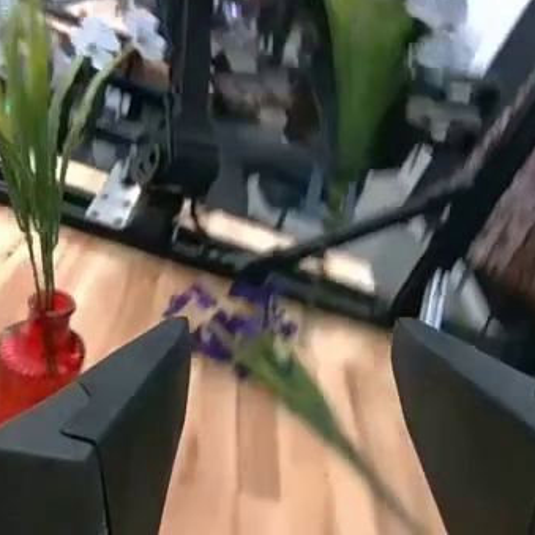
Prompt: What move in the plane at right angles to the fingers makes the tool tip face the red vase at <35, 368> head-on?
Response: 6.0 in to the left; 5.1 in down

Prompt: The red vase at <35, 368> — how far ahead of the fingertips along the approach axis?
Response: 7.6 in

